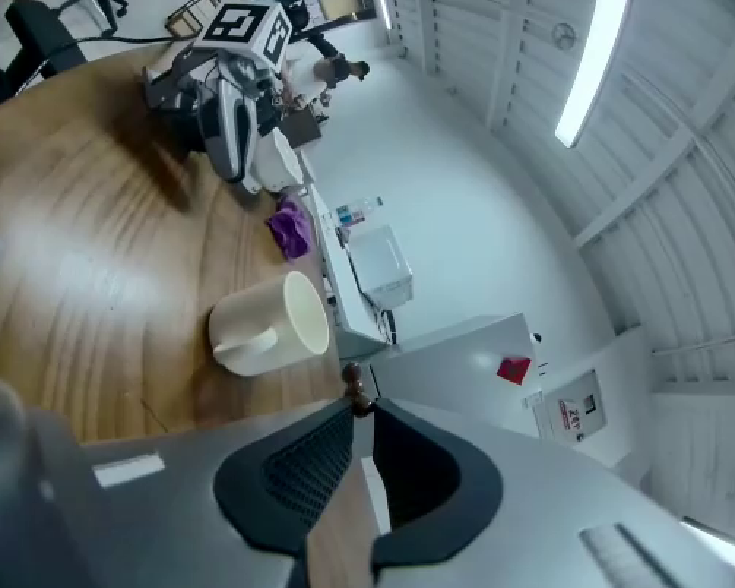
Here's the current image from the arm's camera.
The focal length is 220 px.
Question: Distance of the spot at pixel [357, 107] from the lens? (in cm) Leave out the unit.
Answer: 251.6

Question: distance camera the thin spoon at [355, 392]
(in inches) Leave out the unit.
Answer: 4.2

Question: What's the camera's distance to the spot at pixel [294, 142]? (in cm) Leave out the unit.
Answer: 237.0

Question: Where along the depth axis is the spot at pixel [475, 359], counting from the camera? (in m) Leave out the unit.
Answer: 1.002

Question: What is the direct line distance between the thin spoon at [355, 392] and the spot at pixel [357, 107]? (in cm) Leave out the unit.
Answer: 356.1

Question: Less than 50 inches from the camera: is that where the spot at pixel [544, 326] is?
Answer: No.

